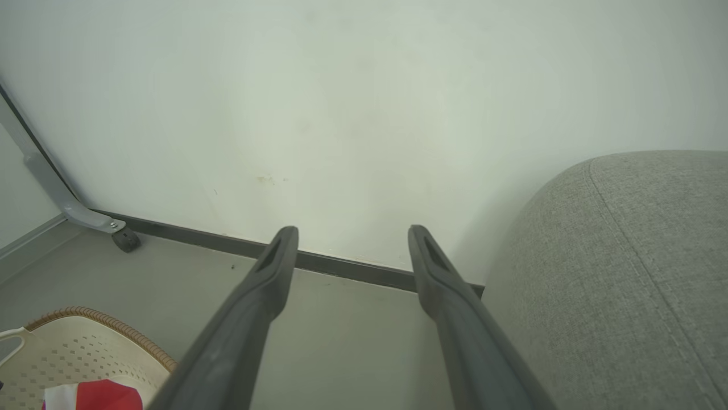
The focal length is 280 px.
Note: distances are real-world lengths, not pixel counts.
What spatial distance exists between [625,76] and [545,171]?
0.114m

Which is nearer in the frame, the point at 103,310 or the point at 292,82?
the point at 292,82

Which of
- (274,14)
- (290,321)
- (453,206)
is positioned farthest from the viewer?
(290,321)

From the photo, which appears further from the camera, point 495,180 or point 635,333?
point 495,180

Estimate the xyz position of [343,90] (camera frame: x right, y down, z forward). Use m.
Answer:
(-0.027, -0.171, 0.345)

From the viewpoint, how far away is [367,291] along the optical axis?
0.536 meters

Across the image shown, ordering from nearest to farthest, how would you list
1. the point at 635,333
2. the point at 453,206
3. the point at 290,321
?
the point at 635,333 < the point at 453,206 < the point at 290,321

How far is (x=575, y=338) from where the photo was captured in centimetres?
15.2

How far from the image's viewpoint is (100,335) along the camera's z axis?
36.6 centimetres

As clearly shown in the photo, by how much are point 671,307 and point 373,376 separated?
375 millimetres

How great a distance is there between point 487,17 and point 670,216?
23.0 cm

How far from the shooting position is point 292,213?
1.663ft

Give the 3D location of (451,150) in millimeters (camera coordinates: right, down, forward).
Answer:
(109, -97, 348)

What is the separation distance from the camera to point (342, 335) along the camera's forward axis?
471 mm

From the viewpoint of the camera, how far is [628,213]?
170 mm

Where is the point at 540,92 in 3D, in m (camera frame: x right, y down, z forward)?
(0.181, -0.140, 0.282)

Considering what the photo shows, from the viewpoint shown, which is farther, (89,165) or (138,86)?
(89,165)

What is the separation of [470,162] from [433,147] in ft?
0.162

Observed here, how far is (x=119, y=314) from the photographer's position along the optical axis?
1.730 feet

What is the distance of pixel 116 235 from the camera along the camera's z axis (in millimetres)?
639

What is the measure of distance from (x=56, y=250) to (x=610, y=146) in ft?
3.771

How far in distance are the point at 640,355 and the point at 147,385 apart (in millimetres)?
560

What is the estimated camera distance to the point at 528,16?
0.815ft
